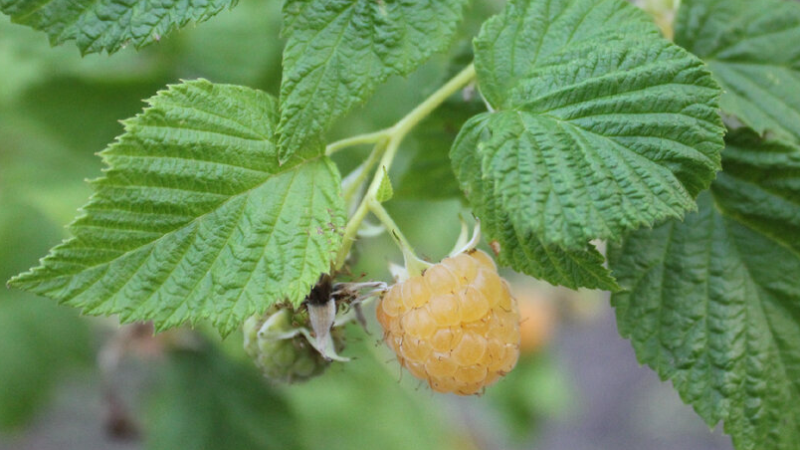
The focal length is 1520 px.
1. What's the yellow raspberry at 453,324's width (meters)? Roughly is fine. Leave out the unit.
0.02
